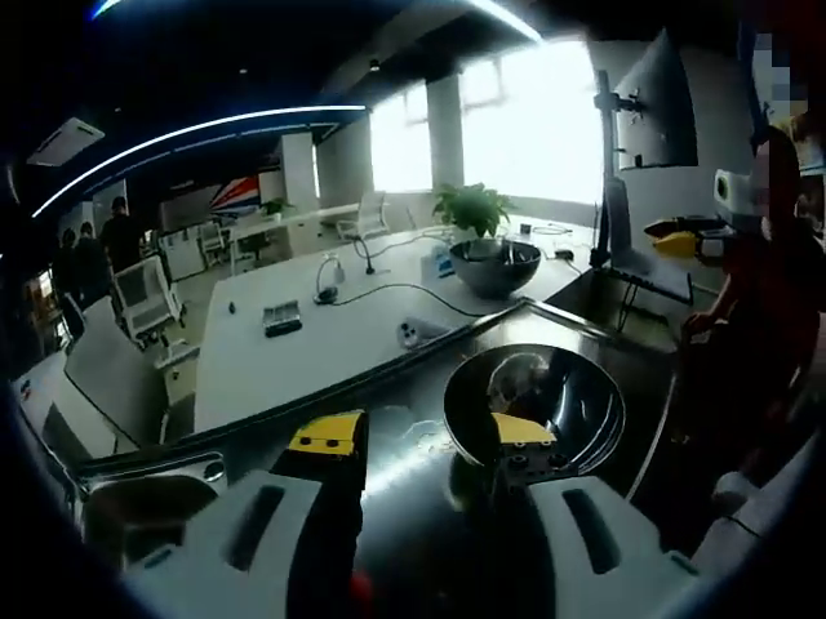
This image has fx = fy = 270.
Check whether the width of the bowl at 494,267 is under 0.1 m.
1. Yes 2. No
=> 2
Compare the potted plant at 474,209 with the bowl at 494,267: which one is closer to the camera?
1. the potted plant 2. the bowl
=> 2
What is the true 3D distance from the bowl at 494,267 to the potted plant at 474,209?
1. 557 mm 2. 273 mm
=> 1
